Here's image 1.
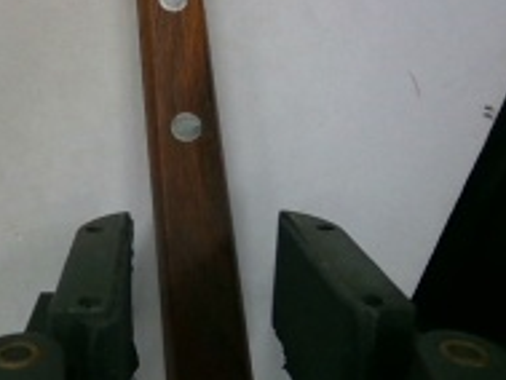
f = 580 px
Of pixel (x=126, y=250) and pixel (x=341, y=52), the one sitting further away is pixel (x=341, y=52).
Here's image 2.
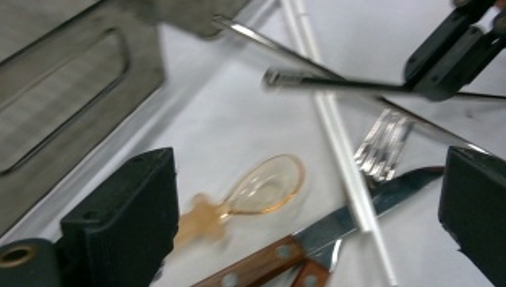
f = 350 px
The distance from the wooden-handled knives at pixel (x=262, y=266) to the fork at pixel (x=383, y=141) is 115mm.
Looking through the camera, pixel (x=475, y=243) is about 80mm away.
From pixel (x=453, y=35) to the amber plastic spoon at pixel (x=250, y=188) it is 131mm.
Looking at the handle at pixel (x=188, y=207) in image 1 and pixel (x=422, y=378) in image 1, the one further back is the handle at pixel (x=188, y=207) in image 1.
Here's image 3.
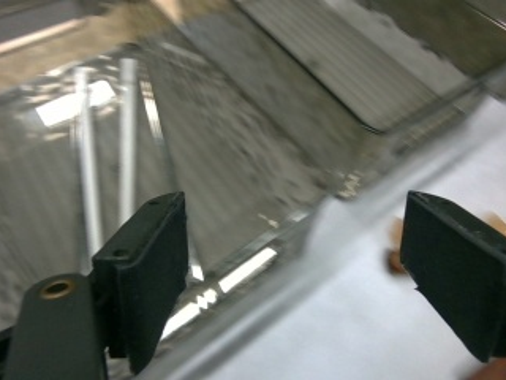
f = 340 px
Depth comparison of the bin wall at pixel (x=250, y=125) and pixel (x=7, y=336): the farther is the bin wall at pixel (x=250, y=125).
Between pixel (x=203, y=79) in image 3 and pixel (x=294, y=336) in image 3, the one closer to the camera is pixel (x=294, y=336) in image 3.
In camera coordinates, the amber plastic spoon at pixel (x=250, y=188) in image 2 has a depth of 196mm.
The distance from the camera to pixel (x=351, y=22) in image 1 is 135mm.
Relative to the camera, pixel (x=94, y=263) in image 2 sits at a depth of 65mm.
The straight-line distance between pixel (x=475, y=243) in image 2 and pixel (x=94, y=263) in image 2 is 83mm.
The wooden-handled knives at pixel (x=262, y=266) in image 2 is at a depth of 161mm.
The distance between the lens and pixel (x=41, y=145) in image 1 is 117mm.
